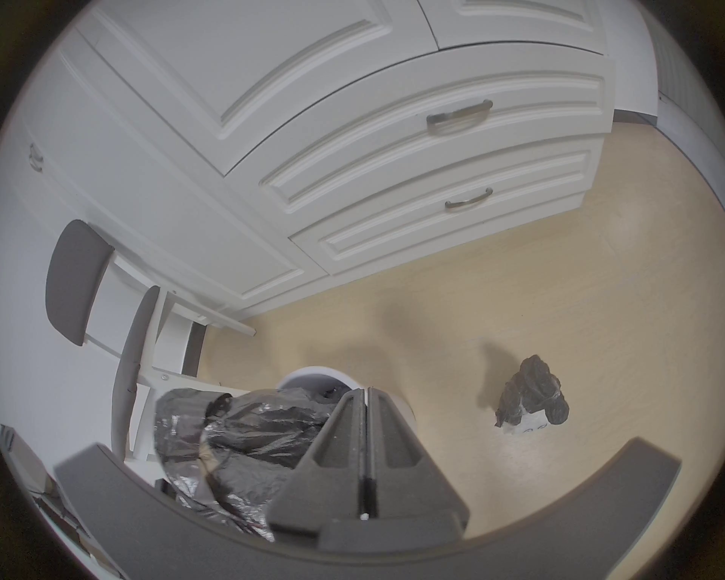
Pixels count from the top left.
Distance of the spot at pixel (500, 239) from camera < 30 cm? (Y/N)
N
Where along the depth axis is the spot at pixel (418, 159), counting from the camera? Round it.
29 cm
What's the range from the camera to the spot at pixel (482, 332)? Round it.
39 cm
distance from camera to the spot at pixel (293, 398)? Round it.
19 cm
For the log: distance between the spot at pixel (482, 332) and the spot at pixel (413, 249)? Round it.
27 cm
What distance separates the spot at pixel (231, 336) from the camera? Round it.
82 cm
